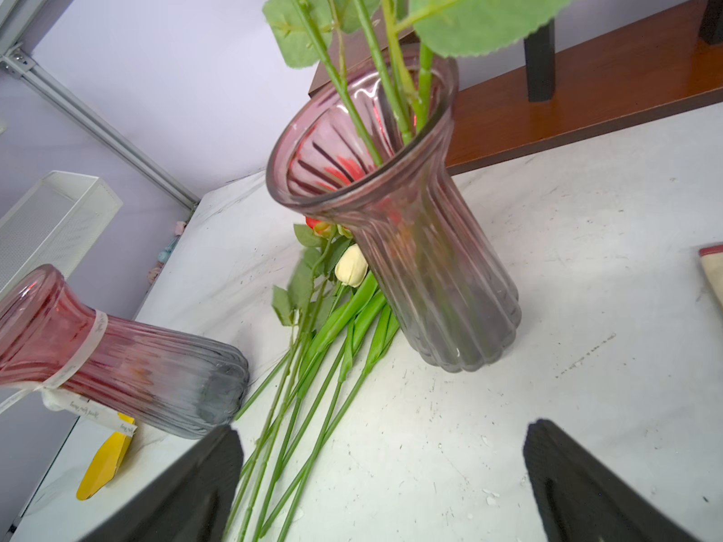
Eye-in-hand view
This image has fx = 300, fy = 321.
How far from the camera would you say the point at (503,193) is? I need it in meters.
It's about 0.338 m away.
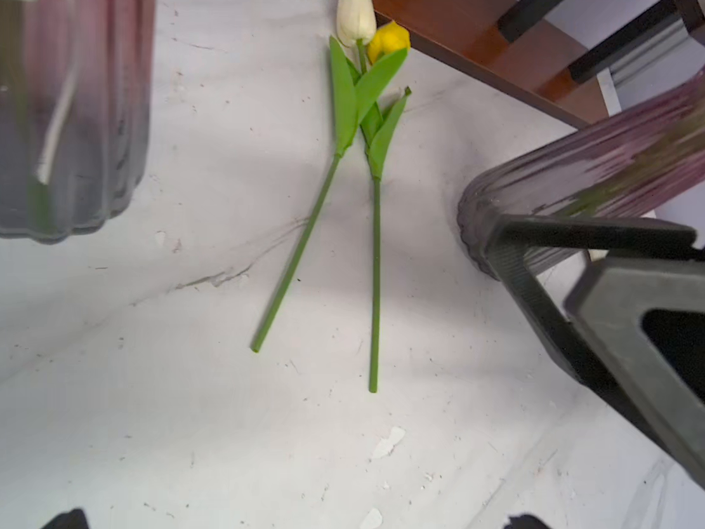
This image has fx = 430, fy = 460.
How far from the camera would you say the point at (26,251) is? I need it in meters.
It's about 0.199 m away.
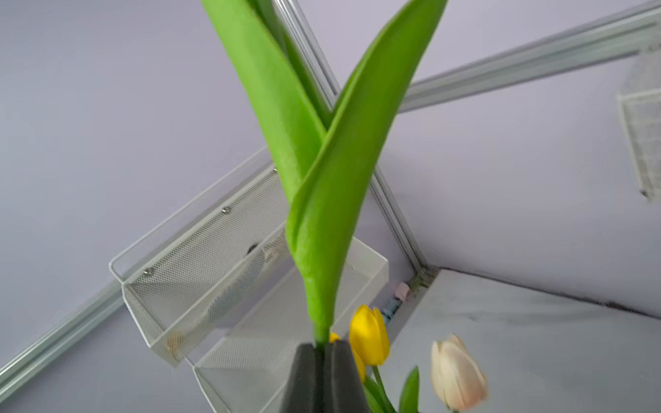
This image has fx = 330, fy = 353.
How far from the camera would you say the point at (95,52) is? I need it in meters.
It's about 0.448 m away.
